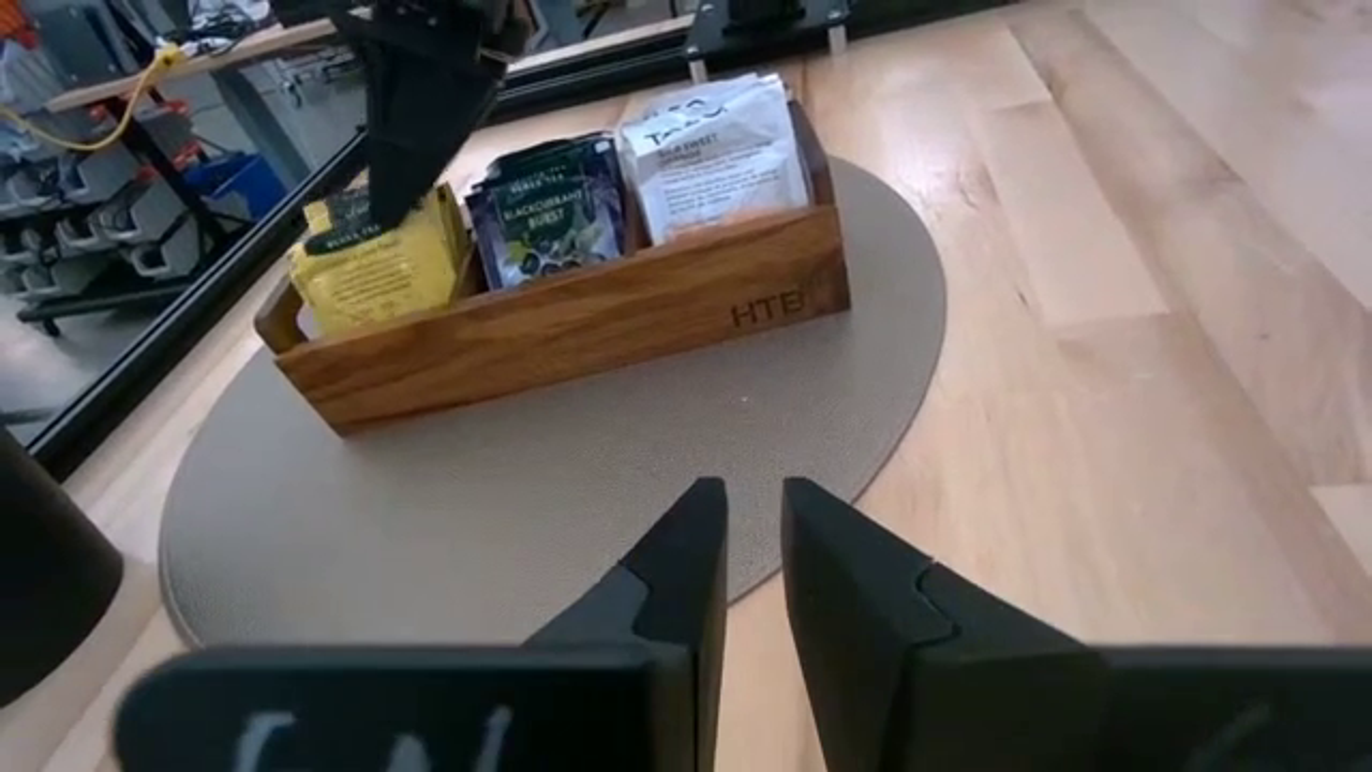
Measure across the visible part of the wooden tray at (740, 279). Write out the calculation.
Actual span ≈ 23.9 cm
Edges: (298, 388), (832, 202)
Span in pixels = √((832 − 298)² + (388 − 202)²) = 565 px
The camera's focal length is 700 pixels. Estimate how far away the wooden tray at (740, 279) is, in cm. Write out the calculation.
Depth = focal length × actual span / span in pixels = 700 × 23.9 / 565 = 29.6 cm
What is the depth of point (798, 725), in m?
0.176
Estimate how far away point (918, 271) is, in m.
0.297
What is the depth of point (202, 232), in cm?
255.3
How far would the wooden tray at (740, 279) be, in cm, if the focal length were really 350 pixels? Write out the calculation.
Depth = focal length × actual span / span in pixels = 350 × 23.9 / 565 = 14.8 cm
